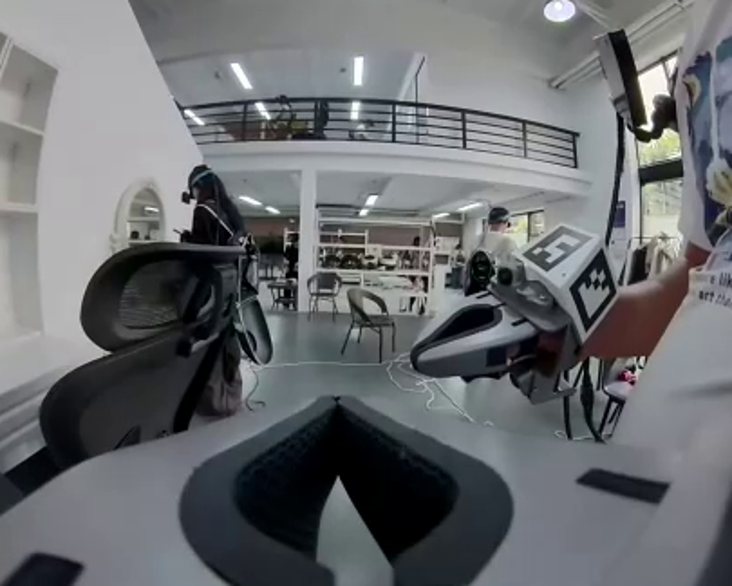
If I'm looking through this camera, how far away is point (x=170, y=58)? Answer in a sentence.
Seen from the camera, point (x=170, y=58) lies at a depth of 351 cm.

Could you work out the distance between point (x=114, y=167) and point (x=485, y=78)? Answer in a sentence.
Taking depth into account, point (x=114, y=167) and point (x=485, y=78) are 627 cm apart.

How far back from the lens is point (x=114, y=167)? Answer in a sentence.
Measured from the camera, point (x=114, y=167) is 119 cm away.

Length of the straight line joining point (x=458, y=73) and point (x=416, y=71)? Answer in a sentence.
From point (x=458, y=73) to point (x=416, y=71) it is 111 cm.

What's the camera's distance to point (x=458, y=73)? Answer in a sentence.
Point (x=458, y=73) sits 437 cm from the camera.

